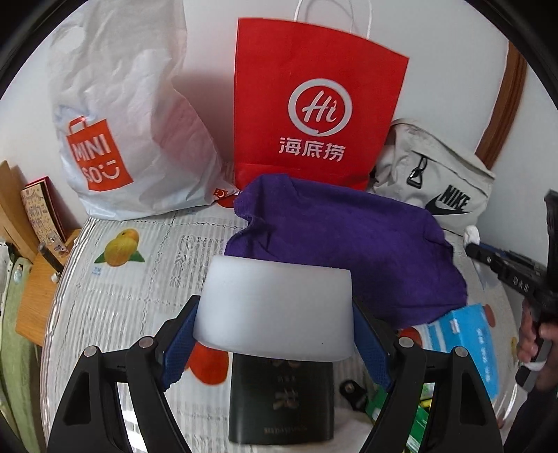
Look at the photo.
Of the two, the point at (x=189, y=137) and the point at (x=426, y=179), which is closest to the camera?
The point at (x=189, y=137).

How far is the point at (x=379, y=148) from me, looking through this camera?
11.1 inches.

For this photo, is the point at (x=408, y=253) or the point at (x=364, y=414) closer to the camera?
The point at (x=364, y=414).

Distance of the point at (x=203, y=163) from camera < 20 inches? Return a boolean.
True

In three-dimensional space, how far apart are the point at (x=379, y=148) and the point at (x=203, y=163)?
10.4 inches.

